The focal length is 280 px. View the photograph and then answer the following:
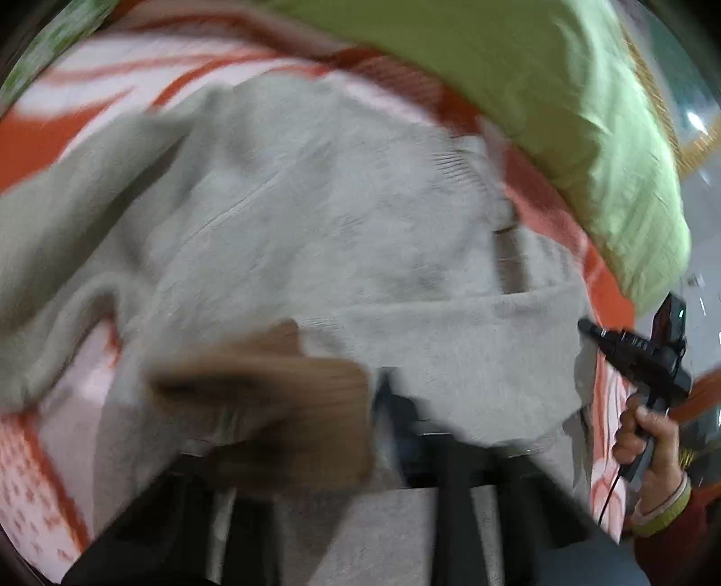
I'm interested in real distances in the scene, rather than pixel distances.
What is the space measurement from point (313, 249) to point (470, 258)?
0.135 m

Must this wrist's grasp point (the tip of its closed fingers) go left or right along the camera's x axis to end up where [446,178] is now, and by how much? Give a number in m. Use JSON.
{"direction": "right", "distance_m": 0.075}

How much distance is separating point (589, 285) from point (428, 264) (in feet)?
1.365

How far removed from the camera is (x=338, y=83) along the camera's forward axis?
0.653 feet

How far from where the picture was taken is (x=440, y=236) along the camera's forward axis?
0.196 meters

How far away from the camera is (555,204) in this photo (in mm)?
318

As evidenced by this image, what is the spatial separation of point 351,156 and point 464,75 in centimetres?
20.7

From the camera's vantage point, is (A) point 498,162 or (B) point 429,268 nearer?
(B) point 429,268

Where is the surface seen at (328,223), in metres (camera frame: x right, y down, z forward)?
(-0.016, -0.045, 0.157)

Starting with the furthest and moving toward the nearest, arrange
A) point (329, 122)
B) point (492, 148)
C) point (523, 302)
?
point (492, 148) > point (523, 302) > point (329, 122)

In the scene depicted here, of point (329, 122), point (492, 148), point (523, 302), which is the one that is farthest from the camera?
point (492, 148)

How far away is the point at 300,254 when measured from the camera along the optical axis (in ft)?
0.485

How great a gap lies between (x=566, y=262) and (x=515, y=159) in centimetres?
15.0

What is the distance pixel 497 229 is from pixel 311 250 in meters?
0.190

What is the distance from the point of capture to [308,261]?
5.90 inches

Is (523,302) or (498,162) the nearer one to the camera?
(523,302)

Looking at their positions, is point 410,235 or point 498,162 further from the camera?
point 498,162

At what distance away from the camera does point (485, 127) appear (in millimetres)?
269

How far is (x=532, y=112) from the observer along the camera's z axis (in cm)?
23.0

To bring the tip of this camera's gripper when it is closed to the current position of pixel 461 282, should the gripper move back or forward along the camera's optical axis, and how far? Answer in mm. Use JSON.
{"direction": "forward", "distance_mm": 75}

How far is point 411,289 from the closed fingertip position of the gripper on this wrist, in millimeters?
74

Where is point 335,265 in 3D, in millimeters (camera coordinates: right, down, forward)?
(-11, -20, 157)

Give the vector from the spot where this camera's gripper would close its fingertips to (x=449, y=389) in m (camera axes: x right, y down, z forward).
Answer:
(0.063, 0.024, 0.043)

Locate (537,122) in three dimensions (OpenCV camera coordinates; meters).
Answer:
(0.230, -0.226, 0.240)

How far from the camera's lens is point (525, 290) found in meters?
0.228

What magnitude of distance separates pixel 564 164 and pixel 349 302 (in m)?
0.379

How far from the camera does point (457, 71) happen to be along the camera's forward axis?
21.7cm
